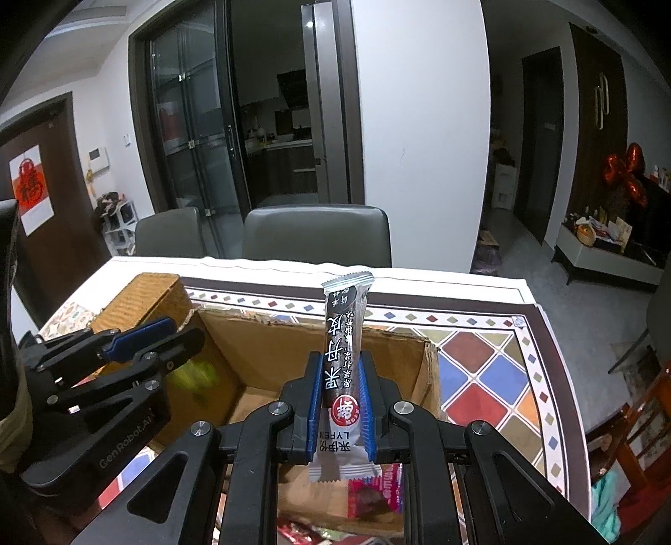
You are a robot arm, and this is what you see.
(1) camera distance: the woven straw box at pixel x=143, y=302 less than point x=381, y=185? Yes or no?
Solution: Yes
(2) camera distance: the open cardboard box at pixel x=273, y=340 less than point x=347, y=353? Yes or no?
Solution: No
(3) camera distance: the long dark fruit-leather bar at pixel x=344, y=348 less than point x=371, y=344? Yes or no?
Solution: Yes
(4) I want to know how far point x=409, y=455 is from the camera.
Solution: 6.2 cm
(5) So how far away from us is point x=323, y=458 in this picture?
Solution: 8.8 cm
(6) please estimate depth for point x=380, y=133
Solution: 99.3 cm
